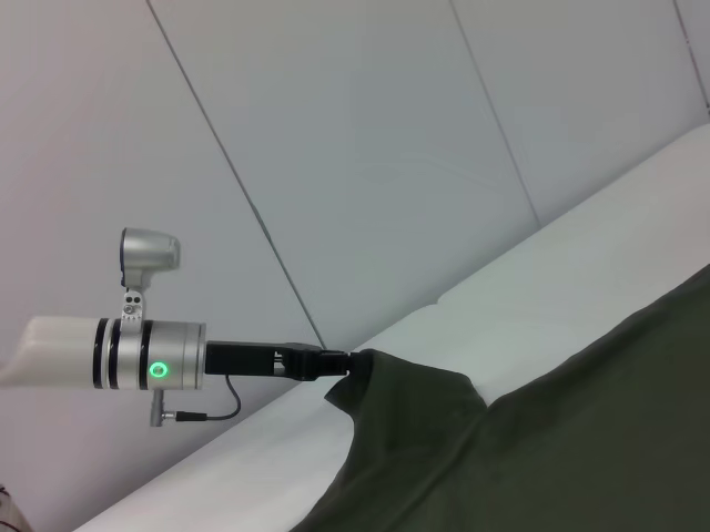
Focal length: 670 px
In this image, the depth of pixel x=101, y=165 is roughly 0.76 meters.
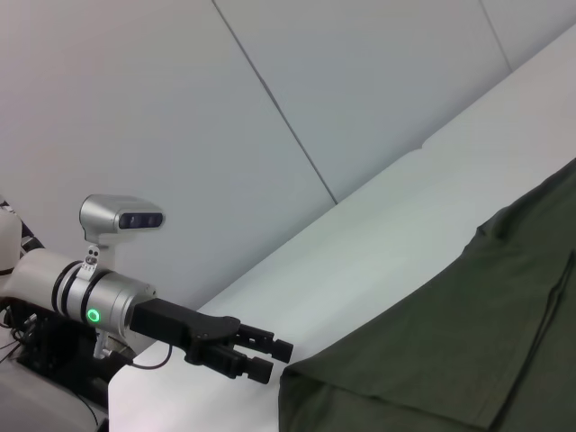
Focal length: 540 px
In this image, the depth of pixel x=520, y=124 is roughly 0.74 meters.
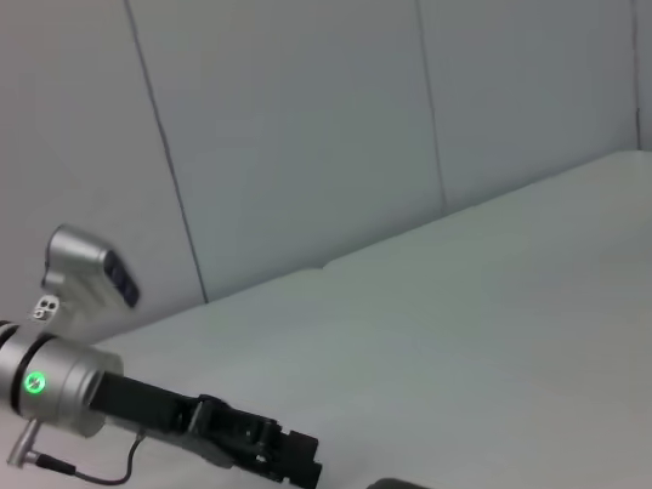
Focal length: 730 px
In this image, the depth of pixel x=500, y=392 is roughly 0.61 meters.
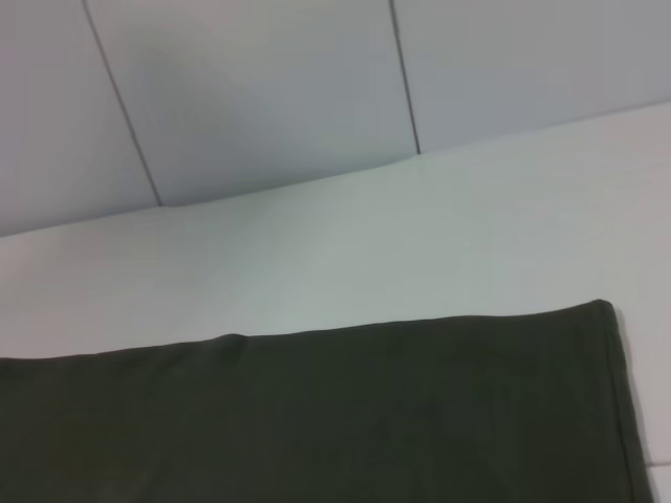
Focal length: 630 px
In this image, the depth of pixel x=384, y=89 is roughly 0.81 meters.
